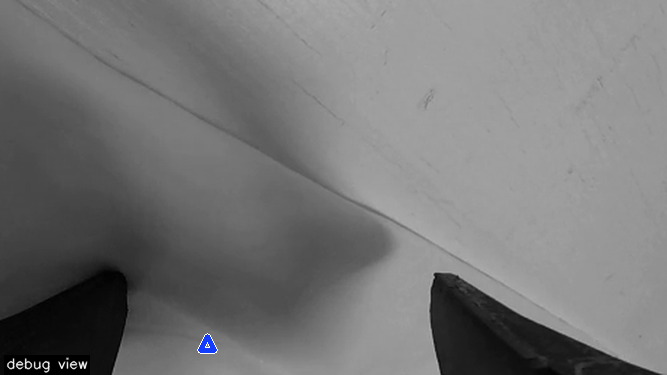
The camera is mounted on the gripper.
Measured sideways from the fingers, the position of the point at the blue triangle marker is 22 mm left.
